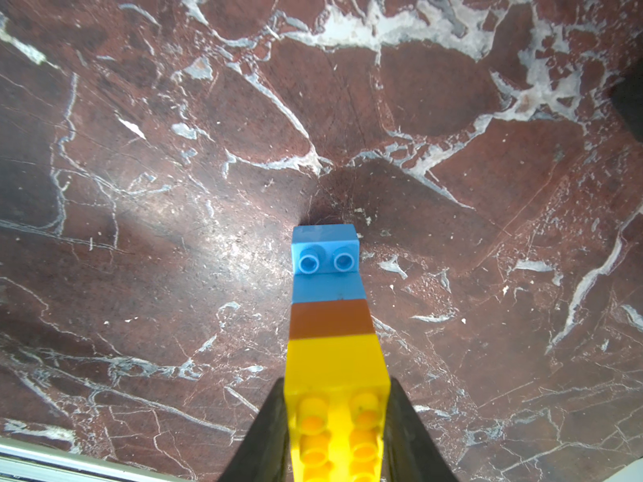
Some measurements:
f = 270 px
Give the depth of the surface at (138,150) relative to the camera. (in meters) 0.160 meters
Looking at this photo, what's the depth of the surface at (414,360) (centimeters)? 24.0 centimeters
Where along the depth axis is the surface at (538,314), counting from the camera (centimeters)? 22.6 centimeters
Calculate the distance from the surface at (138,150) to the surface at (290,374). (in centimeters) 14.9 centimeters
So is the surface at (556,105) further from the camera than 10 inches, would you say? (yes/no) No
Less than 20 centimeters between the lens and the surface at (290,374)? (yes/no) Yes
